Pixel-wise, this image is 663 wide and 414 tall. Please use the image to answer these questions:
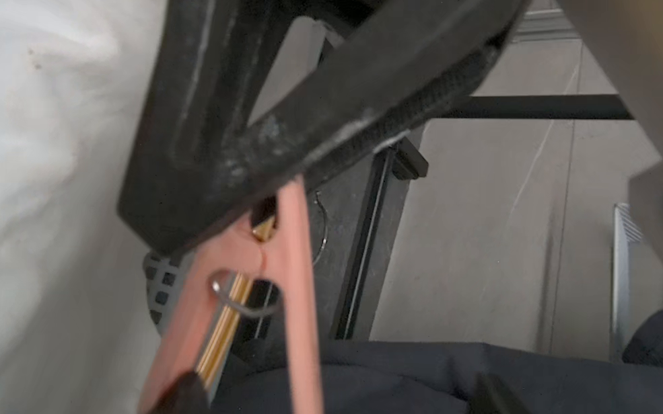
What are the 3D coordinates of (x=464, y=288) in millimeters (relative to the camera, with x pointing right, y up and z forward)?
(187, -101, 645)

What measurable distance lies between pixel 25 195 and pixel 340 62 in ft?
0.488

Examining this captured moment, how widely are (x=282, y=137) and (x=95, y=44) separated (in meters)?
0.145

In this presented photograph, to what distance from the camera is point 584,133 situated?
2.111 feet

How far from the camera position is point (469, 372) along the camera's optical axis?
0.378 meters

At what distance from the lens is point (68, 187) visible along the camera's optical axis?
0.187 m

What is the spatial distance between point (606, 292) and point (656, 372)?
257mm

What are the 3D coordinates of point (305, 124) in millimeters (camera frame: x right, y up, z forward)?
(-4, 14, 76)

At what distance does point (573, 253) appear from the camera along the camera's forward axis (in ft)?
1.954

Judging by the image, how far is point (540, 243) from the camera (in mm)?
620

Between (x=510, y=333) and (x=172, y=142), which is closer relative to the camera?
(x=172, y=142)

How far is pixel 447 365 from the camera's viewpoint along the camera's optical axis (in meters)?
0.385

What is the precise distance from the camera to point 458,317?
0.635 metres

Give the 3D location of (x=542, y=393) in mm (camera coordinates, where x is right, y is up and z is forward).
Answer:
(157, -126, 351)

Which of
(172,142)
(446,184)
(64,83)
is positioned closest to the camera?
(172,142)

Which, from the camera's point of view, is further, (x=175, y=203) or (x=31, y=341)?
(x=31, y=341)

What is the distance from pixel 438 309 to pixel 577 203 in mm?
235

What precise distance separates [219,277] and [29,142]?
0.121m

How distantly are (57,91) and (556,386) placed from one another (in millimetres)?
362

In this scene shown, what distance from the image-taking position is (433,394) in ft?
1.234

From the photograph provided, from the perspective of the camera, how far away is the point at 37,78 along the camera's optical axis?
0.168 metres

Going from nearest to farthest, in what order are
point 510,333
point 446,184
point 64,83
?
1. point 64,83
2. point 510,333
3. point 446,184

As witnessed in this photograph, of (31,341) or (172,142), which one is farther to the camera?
(31,341)
